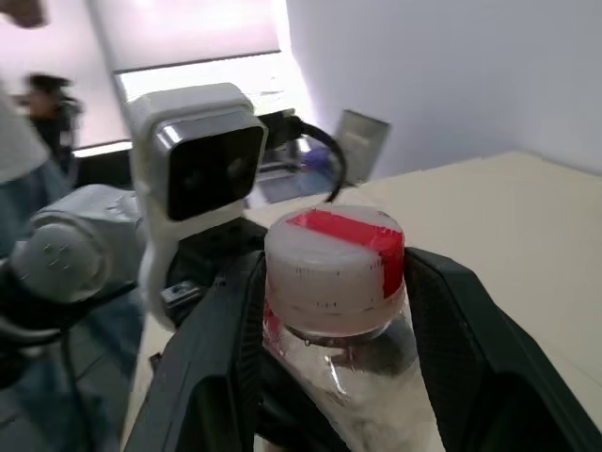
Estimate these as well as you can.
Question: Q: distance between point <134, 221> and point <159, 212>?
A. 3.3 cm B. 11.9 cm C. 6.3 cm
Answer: C.

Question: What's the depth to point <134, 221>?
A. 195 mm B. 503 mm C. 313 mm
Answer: A.

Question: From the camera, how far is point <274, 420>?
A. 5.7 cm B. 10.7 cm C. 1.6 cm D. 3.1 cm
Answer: B.

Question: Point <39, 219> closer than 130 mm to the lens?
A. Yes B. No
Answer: B.

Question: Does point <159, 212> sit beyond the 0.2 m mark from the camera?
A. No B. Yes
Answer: A.

